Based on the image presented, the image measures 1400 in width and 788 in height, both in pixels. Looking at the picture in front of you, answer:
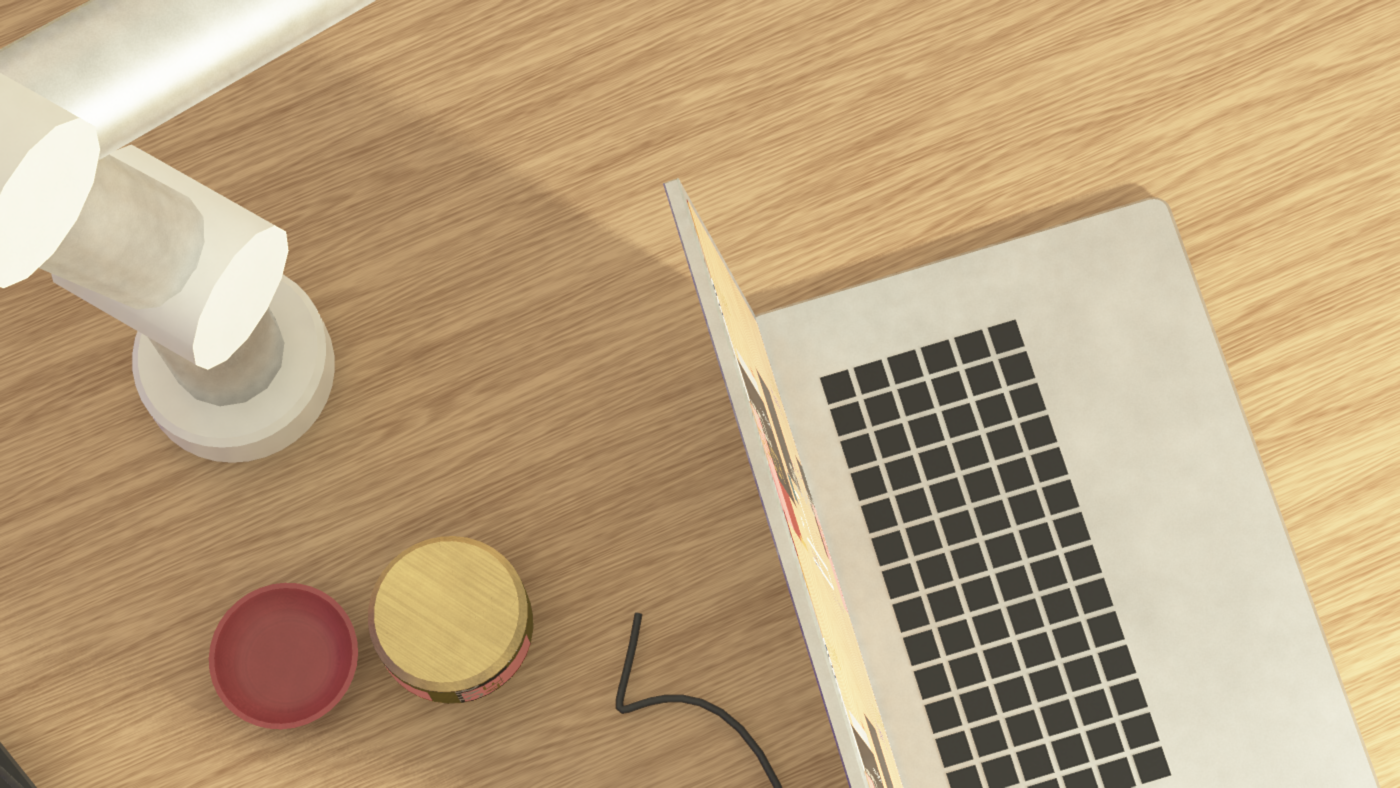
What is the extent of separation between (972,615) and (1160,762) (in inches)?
4.91

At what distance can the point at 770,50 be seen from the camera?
6.387ft

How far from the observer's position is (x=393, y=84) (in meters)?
1.957

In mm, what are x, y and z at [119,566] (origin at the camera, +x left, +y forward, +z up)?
(316, 1877, -94)

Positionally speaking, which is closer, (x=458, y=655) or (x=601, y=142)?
(x=458, y=655)

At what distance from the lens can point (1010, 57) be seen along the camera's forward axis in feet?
6.347

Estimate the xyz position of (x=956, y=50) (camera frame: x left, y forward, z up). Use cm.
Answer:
(-14.4, 193.8, 19.3)

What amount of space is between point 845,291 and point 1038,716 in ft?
0.847

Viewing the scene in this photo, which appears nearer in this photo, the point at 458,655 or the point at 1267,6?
the point at 458,655

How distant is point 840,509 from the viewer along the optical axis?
1.845 m

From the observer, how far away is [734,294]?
70.12 inches

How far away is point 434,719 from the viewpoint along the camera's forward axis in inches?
72.30

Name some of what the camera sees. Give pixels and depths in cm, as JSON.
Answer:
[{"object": "bowl", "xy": [283, 656], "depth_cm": 185.0}, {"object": "can", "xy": [450, 619], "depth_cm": 181.7}]

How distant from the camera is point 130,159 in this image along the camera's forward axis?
5.660 feet

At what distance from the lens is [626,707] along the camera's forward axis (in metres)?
1.826

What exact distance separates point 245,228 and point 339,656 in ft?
0.865

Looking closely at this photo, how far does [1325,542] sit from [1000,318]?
0.211 m
